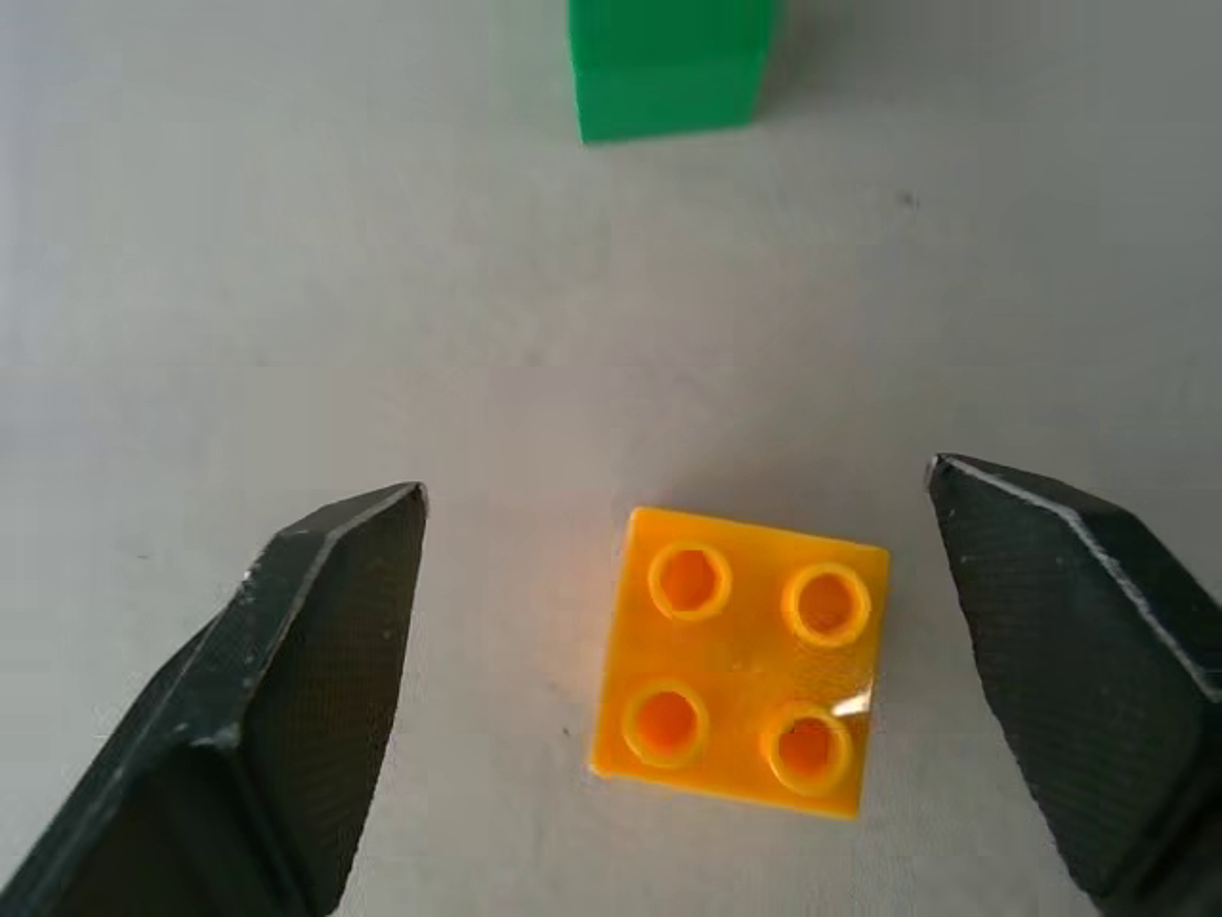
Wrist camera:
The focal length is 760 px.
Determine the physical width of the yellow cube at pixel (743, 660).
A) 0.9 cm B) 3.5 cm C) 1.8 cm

B) 3.5 cm

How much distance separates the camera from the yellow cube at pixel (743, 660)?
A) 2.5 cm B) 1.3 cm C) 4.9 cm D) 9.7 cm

D) 9.7 cm

